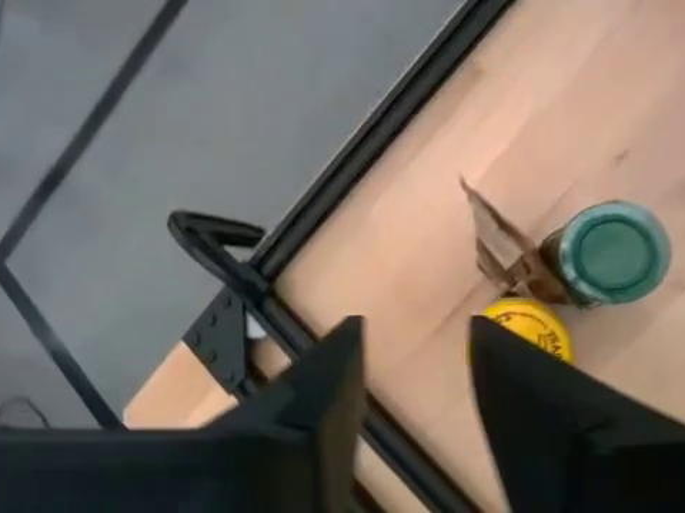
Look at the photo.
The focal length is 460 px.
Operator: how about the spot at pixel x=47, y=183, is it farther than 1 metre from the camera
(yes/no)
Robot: Yes
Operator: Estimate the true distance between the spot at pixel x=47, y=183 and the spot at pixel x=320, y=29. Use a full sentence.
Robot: In the real scene, the spot at pixel x=47, y=183 and the spot at pixel x=320, y=29 are separated by 1.08 metres, point to point.
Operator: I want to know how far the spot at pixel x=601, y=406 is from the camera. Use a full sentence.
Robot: The image puts the spot at pixel x=601, y=406 at a depth of 0.06 metres.
